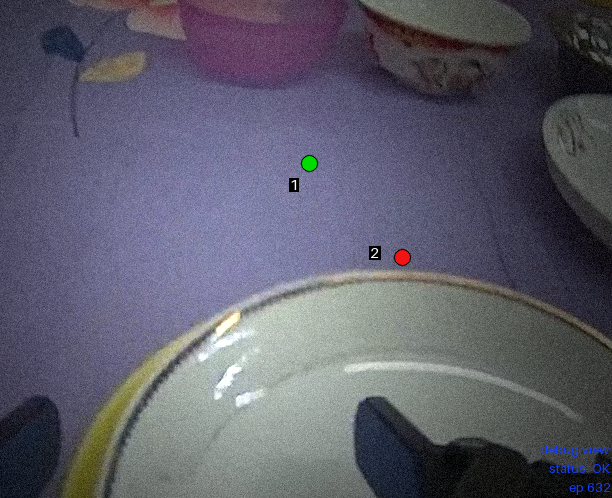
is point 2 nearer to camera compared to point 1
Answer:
yep
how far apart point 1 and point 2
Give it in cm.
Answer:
7.3 cm
